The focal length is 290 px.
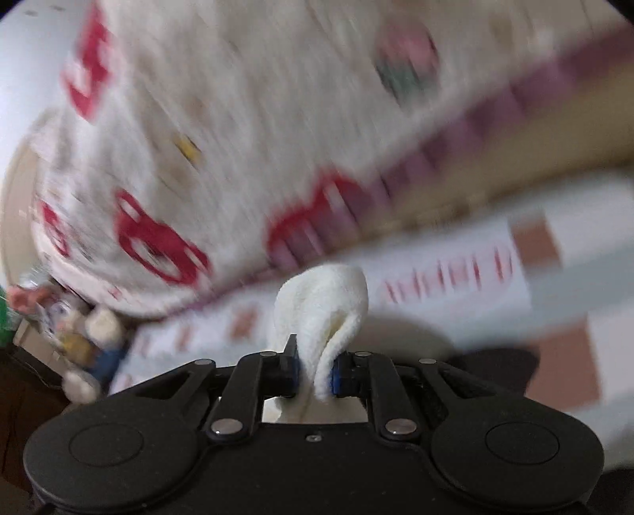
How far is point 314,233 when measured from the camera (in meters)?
0.413

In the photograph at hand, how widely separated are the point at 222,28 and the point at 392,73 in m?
0.183

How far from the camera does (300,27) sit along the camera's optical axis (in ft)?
0.694

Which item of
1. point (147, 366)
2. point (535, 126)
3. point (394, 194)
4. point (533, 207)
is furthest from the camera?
point (147, 366)

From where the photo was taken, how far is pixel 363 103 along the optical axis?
0.263m

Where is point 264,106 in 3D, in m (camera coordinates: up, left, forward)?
(0.184, 0.055, 0.286)

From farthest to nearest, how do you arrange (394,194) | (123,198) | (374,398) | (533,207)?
(123,198)
(394,194)
(533,207)
(374,398)

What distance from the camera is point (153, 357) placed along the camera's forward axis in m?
0.624

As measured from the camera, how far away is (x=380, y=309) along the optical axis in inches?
12.43

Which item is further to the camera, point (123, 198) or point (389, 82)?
point (123, 198)

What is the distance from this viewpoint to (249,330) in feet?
1.459

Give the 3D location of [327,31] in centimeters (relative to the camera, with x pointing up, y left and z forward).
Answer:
(23.0, -1.1, 21.1)

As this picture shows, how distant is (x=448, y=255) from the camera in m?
0.301

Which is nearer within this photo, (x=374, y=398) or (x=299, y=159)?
(x=374, y=398)

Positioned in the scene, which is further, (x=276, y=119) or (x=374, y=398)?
(x=276, y=119)

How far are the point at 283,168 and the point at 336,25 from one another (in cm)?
18.4

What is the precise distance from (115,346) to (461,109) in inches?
38.25

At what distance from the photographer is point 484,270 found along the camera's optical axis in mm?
260

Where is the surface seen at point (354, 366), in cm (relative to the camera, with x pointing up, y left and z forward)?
(-3.3, -1.4, 10.0)

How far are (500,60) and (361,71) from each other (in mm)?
140

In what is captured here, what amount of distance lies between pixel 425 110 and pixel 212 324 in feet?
1.617

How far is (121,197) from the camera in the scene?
1.430 ft

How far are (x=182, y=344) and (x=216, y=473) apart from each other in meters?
0.592
